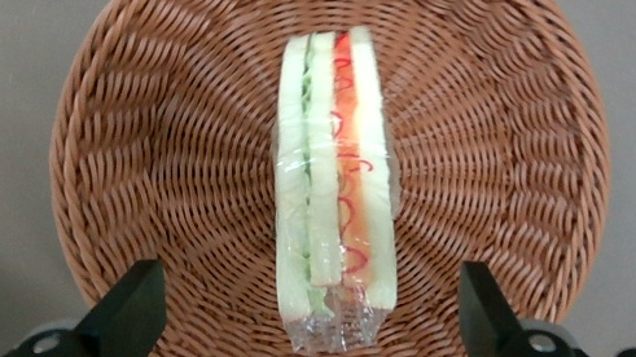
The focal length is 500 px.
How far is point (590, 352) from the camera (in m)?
0.340
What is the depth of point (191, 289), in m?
0.304
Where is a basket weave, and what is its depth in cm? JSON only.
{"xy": [161, 153], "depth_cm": 30.3}
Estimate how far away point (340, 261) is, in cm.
19.6
